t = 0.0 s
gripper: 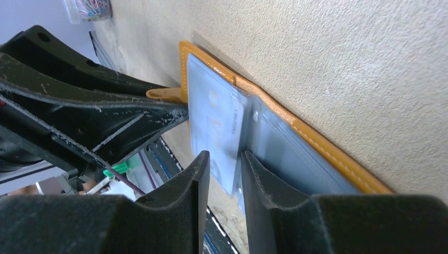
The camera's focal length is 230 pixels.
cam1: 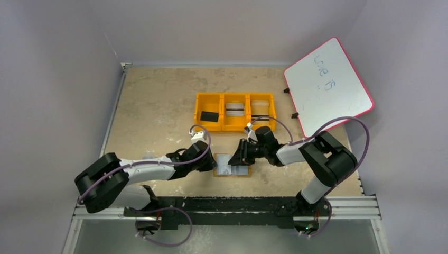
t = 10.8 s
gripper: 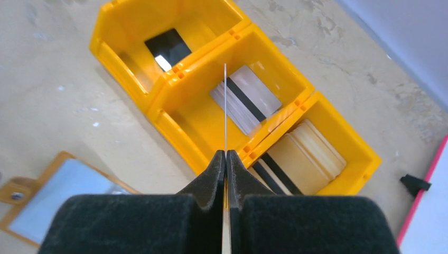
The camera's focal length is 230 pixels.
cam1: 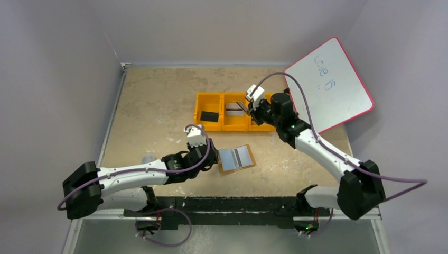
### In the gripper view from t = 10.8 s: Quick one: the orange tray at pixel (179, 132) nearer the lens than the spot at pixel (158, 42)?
yes

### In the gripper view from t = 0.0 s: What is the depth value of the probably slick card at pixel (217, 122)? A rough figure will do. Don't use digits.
fifteen centimetres

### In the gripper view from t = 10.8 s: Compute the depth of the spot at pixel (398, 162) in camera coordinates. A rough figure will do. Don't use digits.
thirty-seven centimetres

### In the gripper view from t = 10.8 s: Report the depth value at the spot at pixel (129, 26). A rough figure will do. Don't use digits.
thirty centimetres

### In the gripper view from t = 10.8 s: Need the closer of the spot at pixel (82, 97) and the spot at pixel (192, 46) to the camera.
the spot at pixel (82, 97)

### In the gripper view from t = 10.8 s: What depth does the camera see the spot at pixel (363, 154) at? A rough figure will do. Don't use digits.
twenty-eight centimetres

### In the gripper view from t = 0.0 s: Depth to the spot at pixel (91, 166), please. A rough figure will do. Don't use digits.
eighteen centimetres

